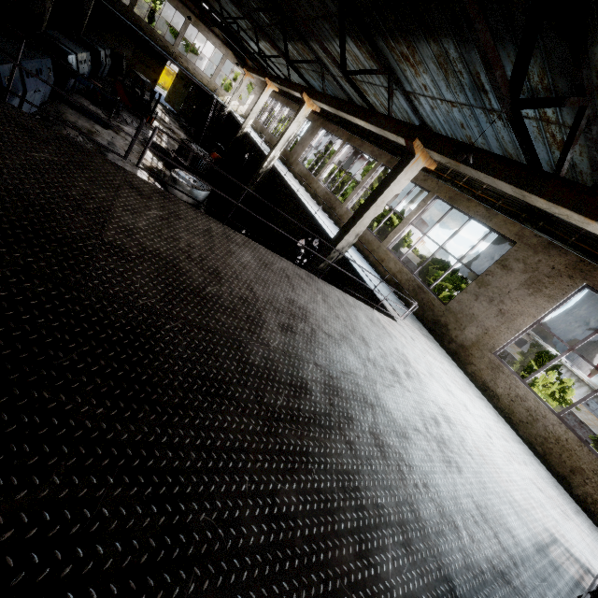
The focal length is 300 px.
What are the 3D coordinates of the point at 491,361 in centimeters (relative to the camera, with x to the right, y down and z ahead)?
(518, 167, 803)

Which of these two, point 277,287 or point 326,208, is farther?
point 326,208

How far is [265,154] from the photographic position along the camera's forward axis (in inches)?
749

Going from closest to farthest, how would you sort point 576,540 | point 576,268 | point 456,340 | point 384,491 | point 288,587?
point 288,587 → point 384,491 → point 576,540 → point 576,268 → point 456,340

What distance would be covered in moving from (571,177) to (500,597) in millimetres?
9520

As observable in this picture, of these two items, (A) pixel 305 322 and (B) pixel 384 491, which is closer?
(B) pixel 384 491

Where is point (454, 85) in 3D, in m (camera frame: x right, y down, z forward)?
(4.38, -6.01, 8.42)

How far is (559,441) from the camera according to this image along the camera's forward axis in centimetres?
655

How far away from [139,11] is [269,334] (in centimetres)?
6077

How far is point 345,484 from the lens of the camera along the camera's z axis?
7.29 feet

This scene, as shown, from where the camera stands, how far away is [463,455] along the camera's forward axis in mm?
4094

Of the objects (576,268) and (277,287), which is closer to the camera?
(277,287)

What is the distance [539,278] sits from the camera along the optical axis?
7.89m

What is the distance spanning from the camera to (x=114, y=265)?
2.33 metres

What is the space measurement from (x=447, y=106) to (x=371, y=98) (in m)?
6.20

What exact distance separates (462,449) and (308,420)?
300 centimetres

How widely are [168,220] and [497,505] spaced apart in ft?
17.1

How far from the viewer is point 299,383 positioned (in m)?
2.79

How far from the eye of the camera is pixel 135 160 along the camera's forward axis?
15.2m

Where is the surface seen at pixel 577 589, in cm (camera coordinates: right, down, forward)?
(318, 330, 340)

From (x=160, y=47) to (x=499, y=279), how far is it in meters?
36.7

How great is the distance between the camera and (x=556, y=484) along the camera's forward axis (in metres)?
6.15

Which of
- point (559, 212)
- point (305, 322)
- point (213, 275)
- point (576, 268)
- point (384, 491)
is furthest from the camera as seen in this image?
point (576, 268)
